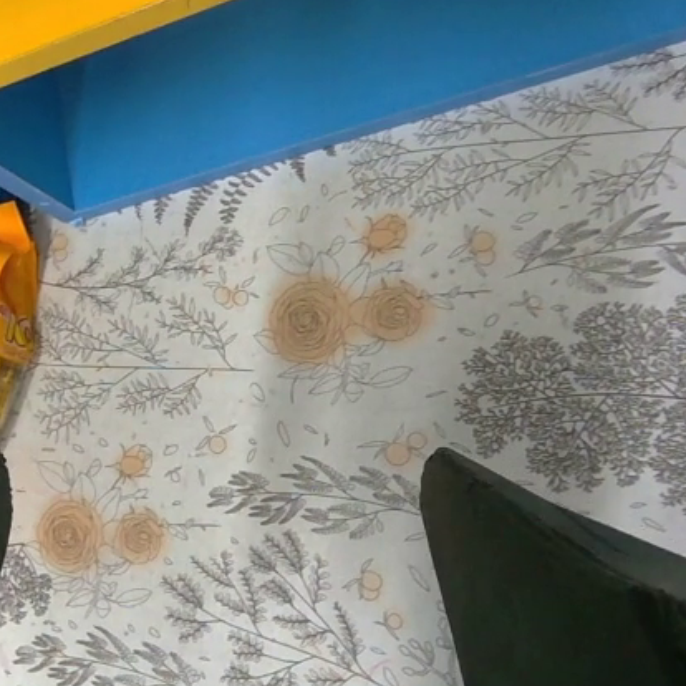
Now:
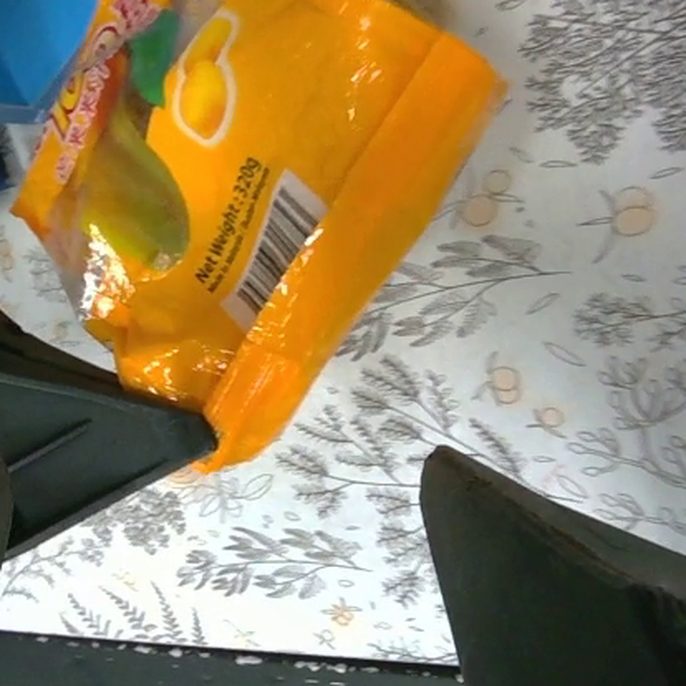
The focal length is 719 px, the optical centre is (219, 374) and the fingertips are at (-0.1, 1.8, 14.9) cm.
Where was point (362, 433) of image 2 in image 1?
[244, 583]
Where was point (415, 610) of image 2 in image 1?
out of view
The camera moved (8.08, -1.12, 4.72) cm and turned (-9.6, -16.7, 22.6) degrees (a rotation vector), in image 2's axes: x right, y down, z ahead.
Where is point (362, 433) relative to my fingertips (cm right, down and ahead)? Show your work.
Same point in image 1: (244, 583)
Lens distortion: small
Corrected for the turn = (244, 583) rotated by (9.6, 16.7, -22.6) degrees = (512, 401)
Shift in x = 512 - 362 = 150 px
Pixels from centre = 512 - 219 = 293 px
Depth = (focal length * move right - pixels from centre * move ahead) / shift = (719 * 8.08 - 293 * 4.72) / 150 = (5809.52 - 1382.96) / 150 = 4426.56 / 150 = 29.5 cm
Right of the camera = (x - centre x) * depth / focal length = (362 - 219) * 29.5 / 719 = 5.9 cm
Down from the camera = (y - centre y) * depth / focal length = (433 - 374) * 29.5 / 719 = 2.4 cm
From the fingertips = (right, down, depth) - fingertips = (5.9, 2.4, 29.5) - (-0.1, 1.8, 14.9) = (6.0, 0.6, 14.6) cm
Is that point where the fingertips would close? no
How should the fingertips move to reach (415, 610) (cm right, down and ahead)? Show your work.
Same point in image 1: out of view, so can't triangulate
Depth: about 29.7 cm
Right of the camera = (x - centre x) * depth / focal length = (415 - 219) * 29.7 / 719 = 8.1 cm
Down from the camera = (y - centre y) * depth / focal length = (610 - 374) * 29.7 / 719 = 9.7 cm
From the fingertips = (right, down, depth) - fingertips = (8.1, 9.7, 29.7) - (-0.1, 1.8, 14.9) = (8.2, 7.9, 14.8) cm
Is that point where the fingertips would close? no
